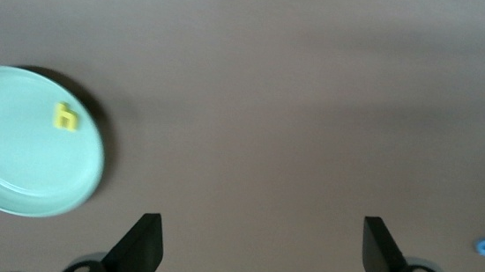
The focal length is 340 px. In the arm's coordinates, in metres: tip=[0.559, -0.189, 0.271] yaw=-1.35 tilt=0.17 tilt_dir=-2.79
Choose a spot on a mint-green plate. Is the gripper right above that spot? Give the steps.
Mint-green plate: pixel (51, 148)
Going straight down, the gripper lands at: (271, 97)
Error right in the image ≈ -0.288 m
Error up in the image ≈ -0.059 m
Image right, in the arm's axes = (cos(yaw), sin(yaw)) = (cos(-1.35), sin(-1.35)) = (0.219, -0.976)
Image up, in the arm's axes = (-sin(yaw), cos(yaw)) = (0.976, 0.219)
Move = error right * image right + error up * image up = -0.288 * (0.219, -0.976) + (-0.059) * (0.976, 0.219) = (-0.121, 0.268) m
New position = tip + move = (0.559, -0.189) + (-0.121, 0.268) = (0.438, 0.079) m
Length of the move = sqrt((-0.121)^2 + 0.268^2) = 0.294 m
Lined up (within 0.02 m)? 0.294 >= 0.02, so no
